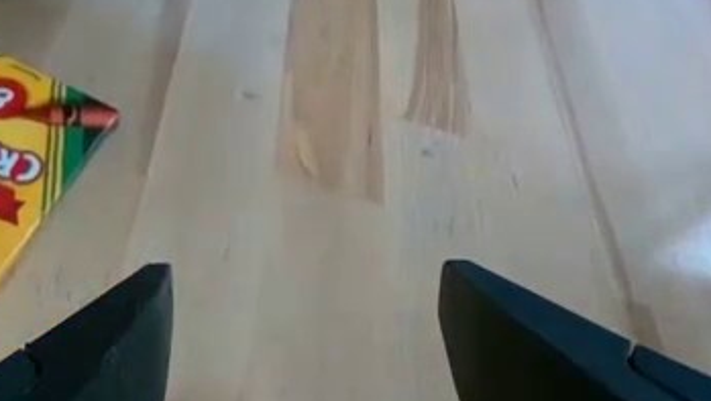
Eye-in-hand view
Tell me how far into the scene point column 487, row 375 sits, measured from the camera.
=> That's 0.095 m.
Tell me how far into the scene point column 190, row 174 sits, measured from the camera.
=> That's 0.222 m.
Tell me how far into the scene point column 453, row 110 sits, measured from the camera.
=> That's 0.297 m.
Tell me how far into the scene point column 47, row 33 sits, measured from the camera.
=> That's 0.233 m.
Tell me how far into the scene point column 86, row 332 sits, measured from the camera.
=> That's 0.075 m.
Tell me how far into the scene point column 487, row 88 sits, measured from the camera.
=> That's 0.316 m.
